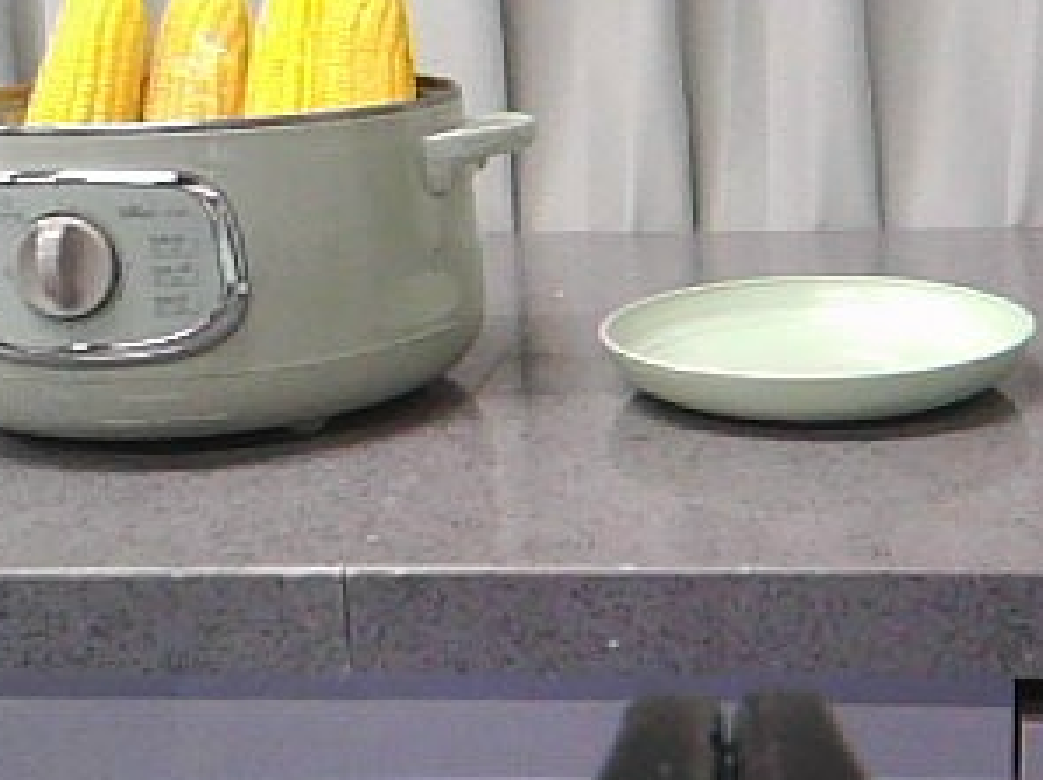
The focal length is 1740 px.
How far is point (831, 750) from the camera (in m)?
0.107
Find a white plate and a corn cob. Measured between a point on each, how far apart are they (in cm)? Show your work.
White plate: pixel (775, 348), depth ≈ 82.1 cm
Corn cob: pixel (96, 50), depth ≈ 80.2 cm
Gap in the image plane ≈ 34.0 cm
Depth gap = 82.1 − 80.2 = 1.9 cm
Straight-line distance = √(gap in the image plane² + depth gap²) = √(34.0² + 1.9²) = 34.1 cm
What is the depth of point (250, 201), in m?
0.671
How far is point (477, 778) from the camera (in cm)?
61.1
